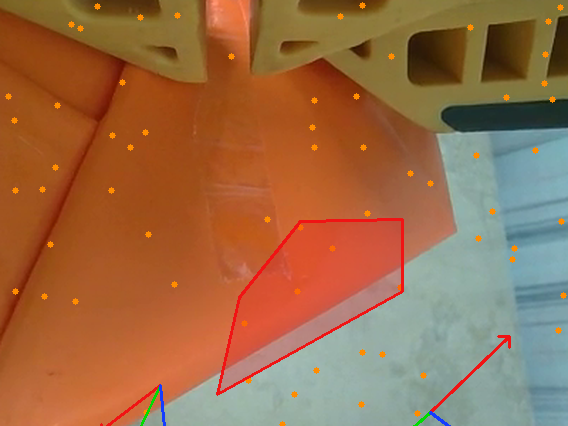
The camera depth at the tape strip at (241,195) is 9.1 cm.
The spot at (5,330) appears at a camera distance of 5.8 cm.
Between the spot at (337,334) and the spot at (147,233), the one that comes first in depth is the spot at (147,233).
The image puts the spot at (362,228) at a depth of 11.8 cm.
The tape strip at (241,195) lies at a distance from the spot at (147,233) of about 2.1 cm.
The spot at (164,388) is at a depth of 7.3 cm.
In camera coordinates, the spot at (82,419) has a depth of 6.3 cm.
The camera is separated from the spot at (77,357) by 6.2 cm.
